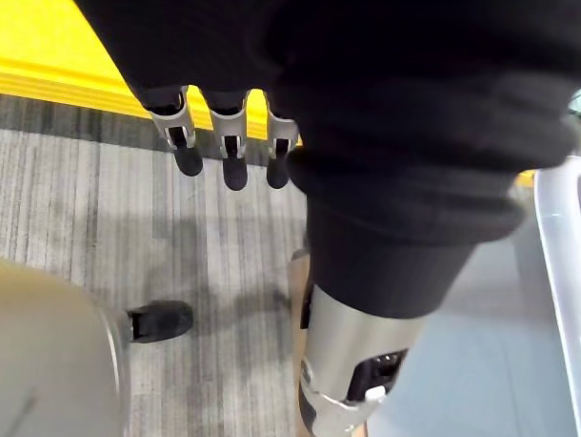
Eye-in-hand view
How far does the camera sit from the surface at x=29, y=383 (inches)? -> approximately 4.9in
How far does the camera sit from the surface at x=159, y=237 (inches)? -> approximately 23.4in
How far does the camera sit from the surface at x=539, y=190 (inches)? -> approximately 9.8in
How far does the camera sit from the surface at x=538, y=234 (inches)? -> approximately 10.0in
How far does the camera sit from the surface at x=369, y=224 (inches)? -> approximately 2.4in
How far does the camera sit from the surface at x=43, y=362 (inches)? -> approximately 5.3in
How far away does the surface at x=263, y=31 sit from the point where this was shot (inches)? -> approximately 2.2in
